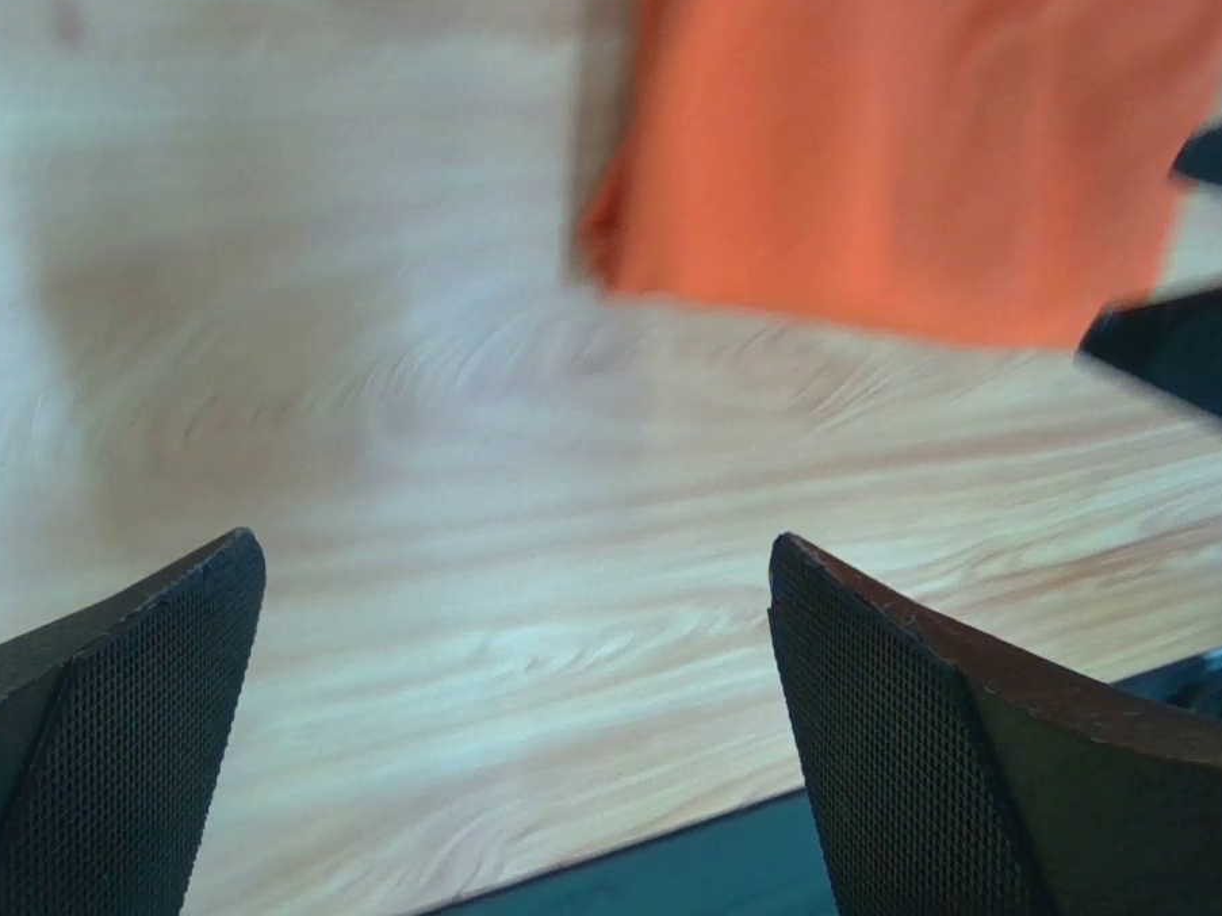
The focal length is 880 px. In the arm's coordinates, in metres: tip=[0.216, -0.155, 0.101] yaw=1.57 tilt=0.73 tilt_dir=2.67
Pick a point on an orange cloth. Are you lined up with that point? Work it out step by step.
Orange cloth: pixel (918, 108)
Where the gripper would land if lowered vertically: (386, 430)
Error right in the picture ≈ 0.156 m
Error up in the picture ≈ 0.088 m
Picture right, in the arm's axes = (cos(yaw), sin(yaw)) = (cos(1.57), sin(1.57)) = (0.001, 1.000)
Picture up, in the arm's axes = (-sin(yaw), cos(yaw)) = (-1.000, 0.001)
Move = error right × picture right + error up × picture up = 0.156 × (0.001, 1.000) + 0.088 × (-1.000, 0.001) = (-0.088, 0.156) m
Goal = tip + move = (0.216, -0.155) + (-0.088, 0.156) = (0.128, 0.001) m
Distance to move = √((-0.088)² + 0.156²) = 0.179 m
Lined up (within 0.02 m)? 0.179 ≥ 0.02, so no
